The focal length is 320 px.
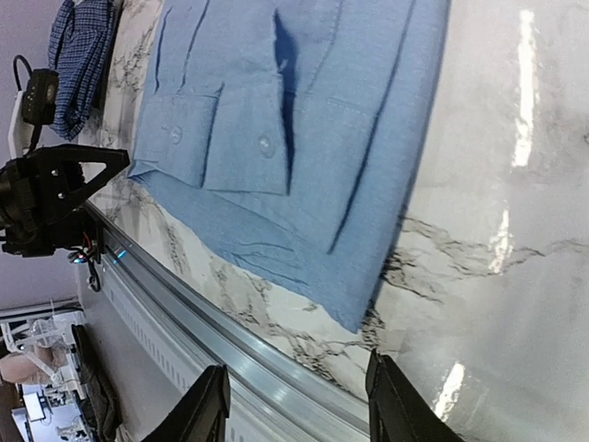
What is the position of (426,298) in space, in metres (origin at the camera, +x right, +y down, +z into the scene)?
(0.052, 0.030, 0.109)

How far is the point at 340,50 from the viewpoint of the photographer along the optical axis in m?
0.122

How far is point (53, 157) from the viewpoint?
0.220 metres

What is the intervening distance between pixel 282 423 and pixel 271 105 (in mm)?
180

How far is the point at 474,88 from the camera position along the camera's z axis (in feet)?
0.297

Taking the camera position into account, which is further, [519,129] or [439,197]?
[439,197]

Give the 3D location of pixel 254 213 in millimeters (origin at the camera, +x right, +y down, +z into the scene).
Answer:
(-17, -3, 164)

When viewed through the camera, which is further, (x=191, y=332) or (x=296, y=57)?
(x=191, y=332)

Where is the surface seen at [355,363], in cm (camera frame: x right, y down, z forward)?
(3.1, 6.5, 13.2)

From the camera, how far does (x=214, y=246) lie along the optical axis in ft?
0.624

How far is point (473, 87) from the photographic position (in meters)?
0.091

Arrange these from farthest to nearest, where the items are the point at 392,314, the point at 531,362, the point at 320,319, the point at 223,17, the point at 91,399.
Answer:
the point at 91,399 → the point at 223,17 → the point at 320,319 → the point at 392,314 → the point at 531,362

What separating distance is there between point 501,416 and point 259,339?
5.29 inches

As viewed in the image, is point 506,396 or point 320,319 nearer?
point 506,396

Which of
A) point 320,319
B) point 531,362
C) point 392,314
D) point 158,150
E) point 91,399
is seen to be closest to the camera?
point 531,362

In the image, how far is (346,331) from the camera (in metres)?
0.135

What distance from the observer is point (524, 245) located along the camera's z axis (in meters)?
0.083

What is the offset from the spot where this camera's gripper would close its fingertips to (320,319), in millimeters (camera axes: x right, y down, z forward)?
(15, -4, 51)

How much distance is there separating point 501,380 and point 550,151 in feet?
0.267

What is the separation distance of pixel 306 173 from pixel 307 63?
0.167 ft

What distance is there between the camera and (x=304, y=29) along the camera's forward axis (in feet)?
0.425

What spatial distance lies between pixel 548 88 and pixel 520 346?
0.087 m

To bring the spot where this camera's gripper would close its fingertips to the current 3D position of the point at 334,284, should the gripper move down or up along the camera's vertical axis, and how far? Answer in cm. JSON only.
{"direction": "up", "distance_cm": 2.5}

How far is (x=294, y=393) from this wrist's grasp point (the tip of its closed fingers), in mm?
81

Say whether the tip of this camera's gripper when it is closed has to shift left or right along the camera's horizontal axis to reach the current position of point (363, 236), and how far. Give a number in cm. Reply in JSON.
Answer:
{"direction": "right", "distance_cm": 2.7}

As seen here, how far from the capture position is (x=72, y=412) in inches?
99.94

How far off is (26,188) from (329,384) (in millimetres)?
271
